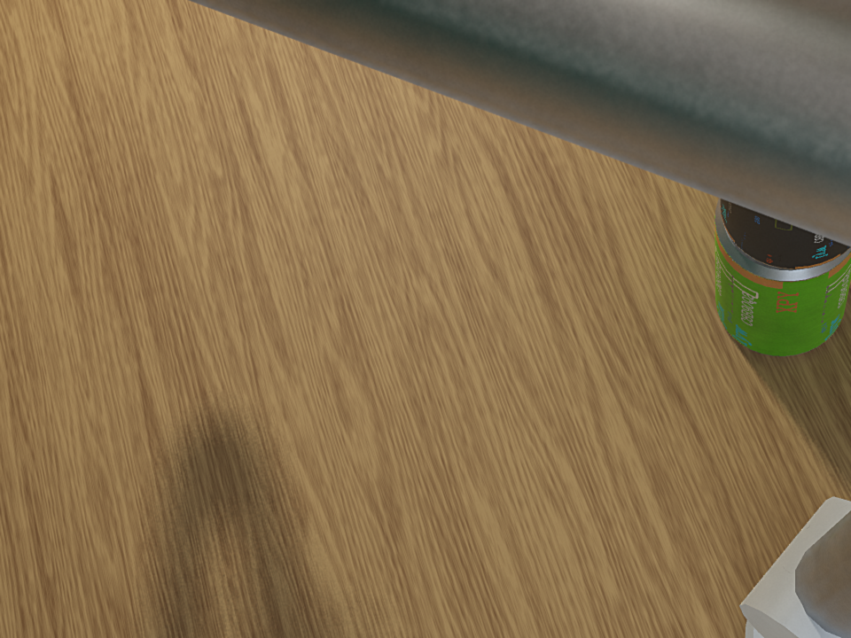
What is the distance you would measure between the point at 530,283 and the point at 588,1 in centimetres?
57.7

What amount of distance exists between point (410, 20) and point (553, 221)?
1.872ft

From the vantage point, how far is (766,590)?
597 mm

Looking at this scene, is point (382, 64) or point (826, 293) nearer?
point (382, 64)

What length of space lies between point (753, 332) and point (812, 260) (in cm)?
9.5

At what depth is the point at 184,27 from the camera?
98.2 centimetres

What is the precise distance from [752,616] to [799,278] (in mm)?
182

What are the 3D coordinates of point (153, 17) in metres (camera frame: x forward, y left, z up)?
(0.991, 0.196, 0.218)

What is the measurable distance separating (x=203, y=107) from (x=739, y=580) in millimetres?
479

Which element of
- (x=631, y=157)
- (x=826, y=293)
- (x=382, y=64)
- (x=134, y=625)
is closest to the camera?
(x=631, y=157)

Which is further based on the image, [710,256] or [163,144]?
[163,144]

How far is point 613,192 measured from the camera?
0.861 meters

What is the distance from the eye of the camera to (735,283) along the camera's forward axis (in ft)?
2.411

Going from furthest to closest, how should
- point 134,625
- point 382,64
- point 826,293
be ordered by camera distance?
point 134,625, point 826,293, point 382,64

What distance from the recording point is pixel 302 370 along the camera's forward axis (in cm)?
85.3

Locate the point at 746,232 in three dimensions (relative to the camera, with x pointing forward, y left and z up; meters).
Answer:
(0.682, -0.159, 0.043)

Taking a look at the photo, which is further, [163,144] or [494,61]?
[163,144]

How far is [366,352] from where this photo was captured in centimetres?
85.0

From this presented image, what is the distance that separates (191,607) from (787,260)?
1.288ft

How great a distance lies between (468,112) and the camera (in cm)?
90.6

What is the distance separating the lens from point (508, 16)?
28.2 centimetres

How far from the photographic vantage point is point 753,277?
28.00 inches

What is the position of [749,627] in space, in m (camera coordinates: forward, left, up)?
(0.707, -0.167, -0.159)
